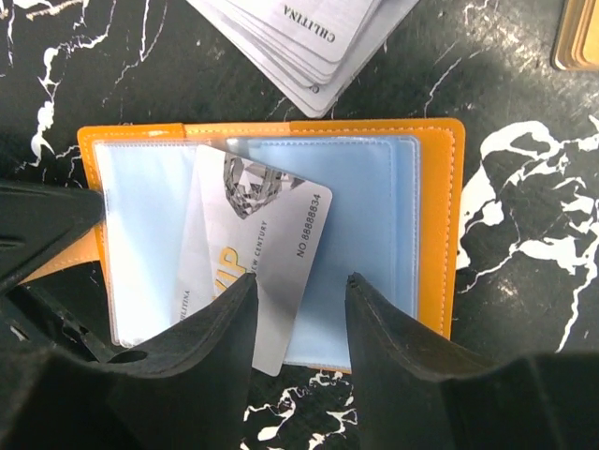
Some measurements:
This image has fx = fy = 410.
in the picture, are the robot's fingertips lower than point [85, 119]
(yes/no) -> yes
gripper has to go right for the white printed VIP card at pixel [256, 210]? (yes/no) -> no
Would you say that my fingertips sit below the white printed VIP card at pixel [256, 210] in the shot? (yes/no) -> yes
